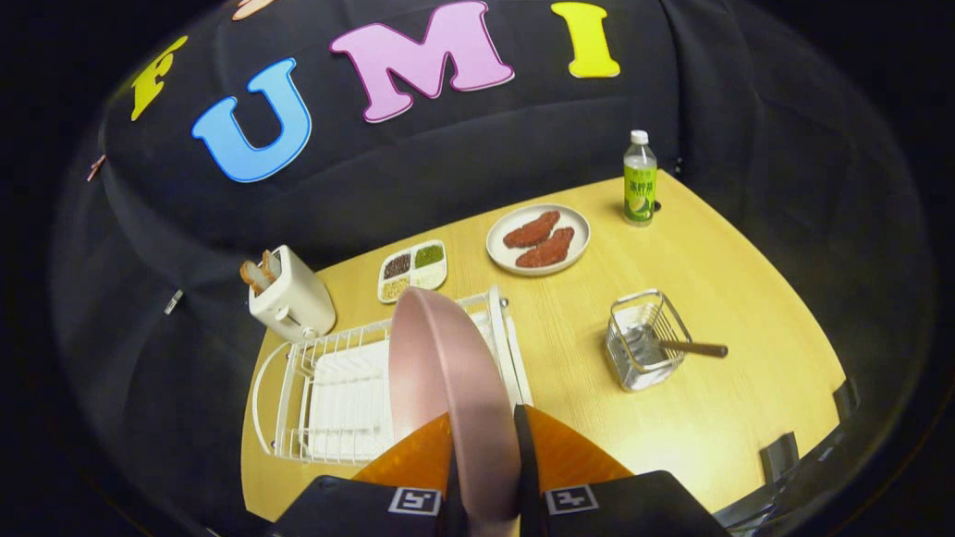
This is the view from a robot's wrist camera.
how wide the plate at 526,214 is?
199 mm
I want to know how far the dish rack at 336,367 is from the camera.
469 mm
